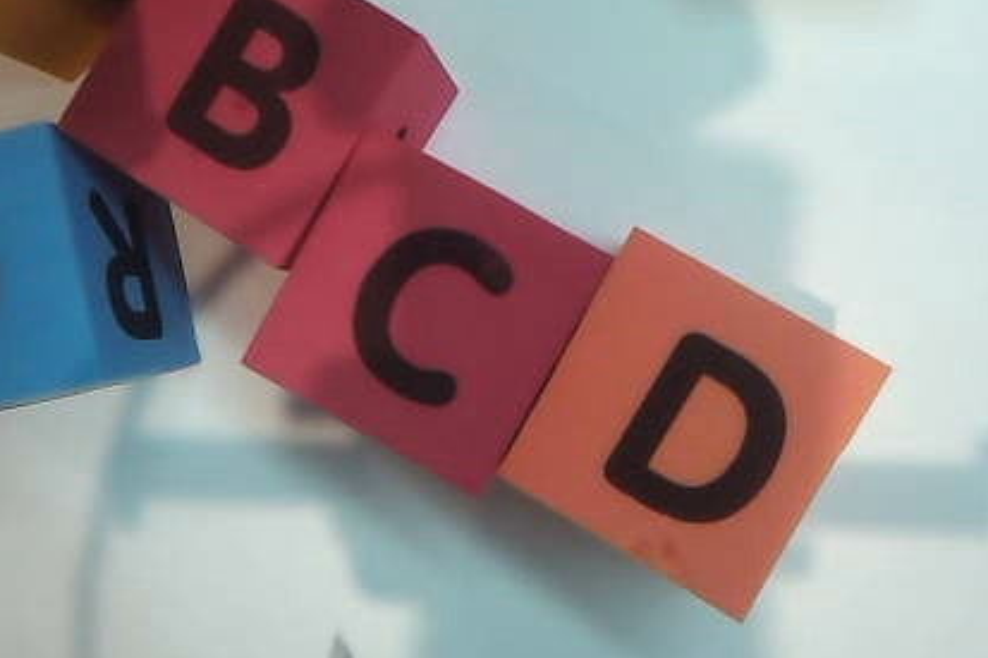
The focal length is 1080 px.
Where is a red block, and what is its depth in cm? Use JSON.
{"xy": [235, 87], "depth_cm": 19.9}
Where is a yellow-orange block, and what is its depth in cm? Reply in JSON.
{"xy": [699, 410], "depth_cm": 18.9}
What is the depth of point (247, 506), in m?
0.25
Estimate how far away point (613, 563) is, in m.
0.24
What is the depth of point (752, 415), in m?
0.19
